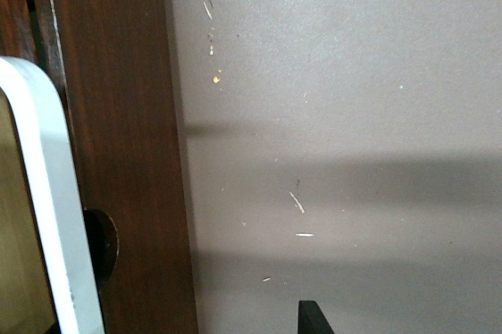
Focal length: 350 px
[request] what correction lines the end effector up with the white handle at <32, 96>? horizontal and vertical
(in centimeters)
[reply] Left: 4.5 centimetres and up: 9.2 centimetres
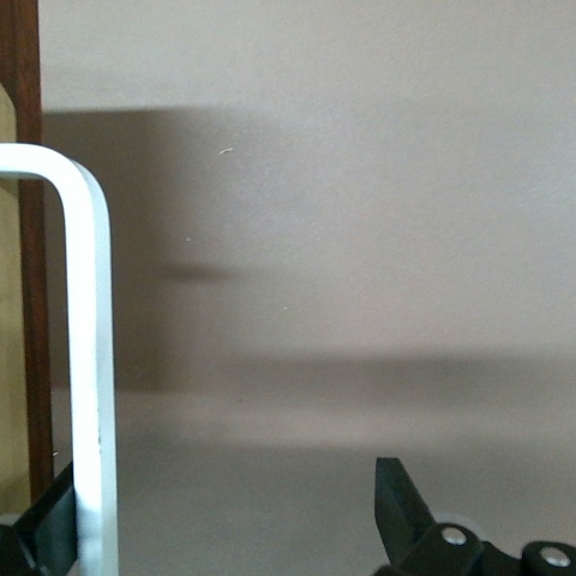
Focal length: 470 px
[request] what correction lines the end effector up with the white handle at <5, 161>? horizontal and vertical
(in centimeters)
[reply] Left: 5.8 centimetres and up: 10.0 centimetres
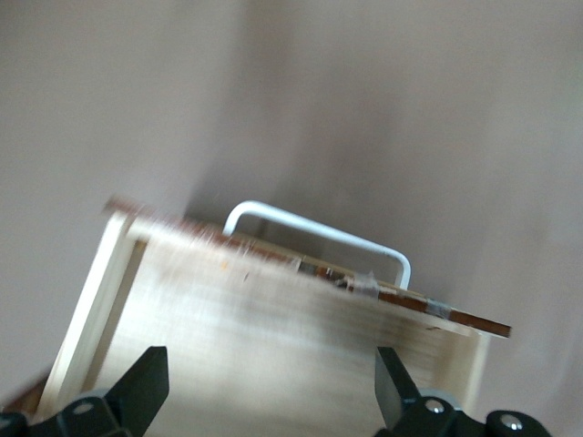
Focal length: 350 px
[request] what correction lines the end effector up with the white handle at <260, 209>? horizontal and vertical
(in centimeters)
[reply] Left: 2.4 centimetres and up: 5.8 centimetres
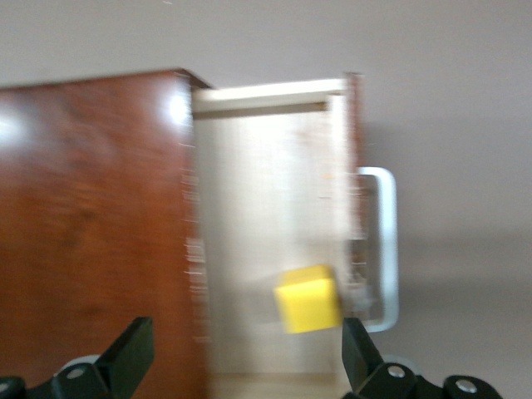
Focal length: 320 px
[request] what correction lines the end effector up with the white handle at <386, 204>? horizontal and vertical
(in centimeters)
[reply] Right: 17.3 centimetres and up: 3.6 centimetres
